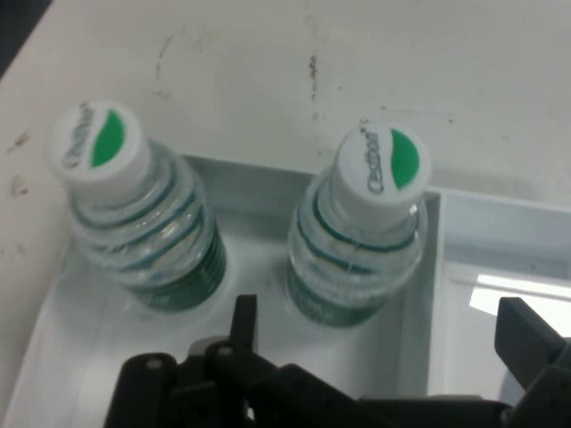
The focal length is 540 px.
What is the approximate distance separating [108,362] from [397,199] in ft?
0.77

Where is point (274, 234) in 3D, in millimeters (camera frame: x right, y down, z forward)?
(-8, 14, 365)

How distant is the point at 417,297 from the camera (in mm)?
311

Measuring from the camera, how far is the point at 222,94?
409 millimetres

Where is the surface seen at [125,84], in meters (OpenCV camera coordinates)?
(-0.121, -0.098, 0.410)

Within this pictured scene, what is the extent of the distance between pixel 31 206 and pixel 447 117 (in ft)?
0.99

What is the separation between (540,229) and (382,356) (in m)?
0.12

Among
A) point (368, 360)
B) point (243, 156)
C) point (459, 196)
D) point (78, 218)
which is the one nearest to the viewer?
point (78, 218)

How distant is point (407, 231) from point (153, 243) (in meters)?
0.10

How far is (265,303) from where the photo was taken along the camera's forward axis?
0.35m

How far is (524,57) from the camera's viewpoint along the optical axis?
0.43 meters

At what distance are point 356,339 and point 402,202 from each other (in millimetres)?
184

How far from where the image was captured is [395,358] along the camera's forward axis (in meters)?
0.34

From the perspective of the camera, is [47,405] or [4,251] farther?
[4,251]

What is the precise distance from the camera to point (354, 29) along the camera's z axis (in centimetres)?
43.4

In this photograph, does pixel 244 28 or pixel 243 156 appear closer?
pixel 243 156

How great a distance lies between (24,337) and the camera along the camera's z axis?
1.110 ft

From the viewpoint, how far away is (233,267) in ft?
1.17

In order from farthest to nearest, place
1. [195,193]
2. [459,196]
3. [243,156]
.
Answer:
[243,156] > [459,196] > [195,193]

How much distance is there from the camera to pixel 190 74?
41.4cm

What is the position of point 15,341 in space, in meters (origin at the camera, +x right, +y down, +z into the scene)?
(-0.168, 0.079, 0.338)

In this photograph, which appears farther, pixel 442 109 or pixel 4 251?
pixel 442 109

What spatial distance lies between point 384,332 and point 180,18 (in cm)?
28.9
